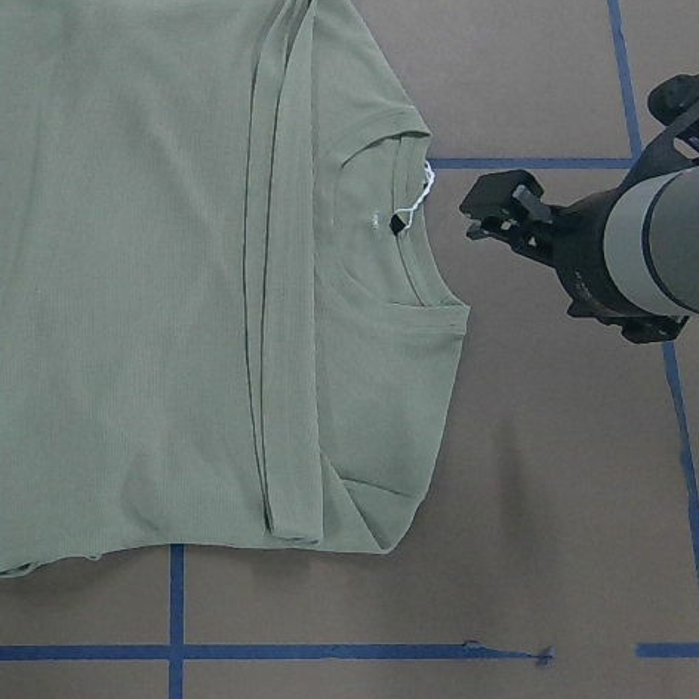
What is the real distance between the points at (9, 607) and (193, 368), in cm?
22.7
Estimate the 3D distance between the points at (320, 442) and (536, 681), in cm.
23.1
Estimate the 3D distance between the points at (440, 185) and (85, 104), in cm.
31.5
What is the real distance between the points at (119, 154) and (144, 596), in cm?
36.5
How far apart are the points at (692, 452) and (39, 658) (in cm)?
52.7
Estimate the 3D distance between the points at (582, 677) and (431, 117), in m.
0.47
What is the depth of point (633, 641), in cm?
76.2
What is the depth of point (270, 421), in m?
0.81
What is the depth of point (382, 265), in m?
0.86
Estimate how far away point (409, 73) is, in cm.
93.0
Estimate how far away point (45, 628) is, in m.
0.76
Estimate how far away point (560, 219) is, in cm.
61.4
